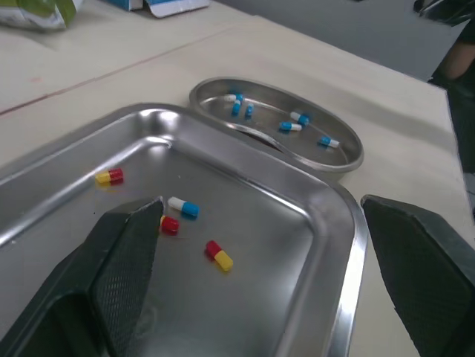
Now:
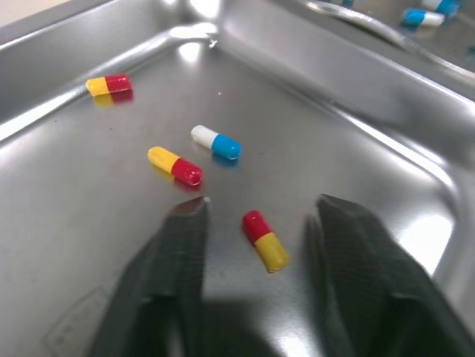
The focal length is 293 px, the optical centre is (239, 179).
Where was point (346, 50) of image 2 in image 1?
[250, 151]
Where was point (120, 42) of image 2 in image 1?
[114, 148]
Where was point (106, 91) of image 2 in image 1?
[108, 180]
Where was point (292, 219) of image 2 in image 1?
[232, 244]
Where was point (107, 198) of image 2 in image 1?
hidden
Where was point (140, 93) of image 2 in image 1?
[128, 180]
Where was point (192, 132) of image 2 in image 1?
[168, 201]
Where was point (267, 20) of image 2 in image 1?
[204, 133]
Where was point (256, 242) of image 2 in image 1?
[215, 257]
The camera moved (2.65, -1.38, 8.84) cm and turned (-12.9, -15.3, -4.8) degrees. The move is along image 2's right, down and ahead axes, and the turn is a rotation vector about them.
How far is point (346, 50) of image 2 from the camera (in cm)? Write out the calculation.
In image 1: (250, 151)
Lens distortion: small
Without the rotation = (250, 151) rotated by (12.9, 15.3, 4.8) degrees = (340, 83)
Shift in y = 83 - 50 = 33 px
Pixels from centre = 83 - 179 = -96 px
Depth = (focal length * move down - pixels from centre * move ahead) / shift = (293 * (-1.38) - (-96) * 8.84) / 33 = (-404.34 - (-848.64)) / 33 = 444.3 / 33 = 13.5 cm
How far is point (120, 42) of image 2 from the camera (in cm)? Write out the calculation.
In image 1: (114, 148)
Lens distortion: small
Without the rotation = (114, 148) rotated by (12.9, 15.3, 4.8) degrees = (201, 76)
Shift in x = 201 - 120 = 81 px
Pixels from centre = 201 - 239 = -38 px
Depth = (focal length * move right - pixels from centre * move ahead) / shift = (293 * 2.65 - (-38) * 8.84) / 81 = (776.45 - (-335.92)) / 81 = 1112.37 / 81 = 13.7 cm
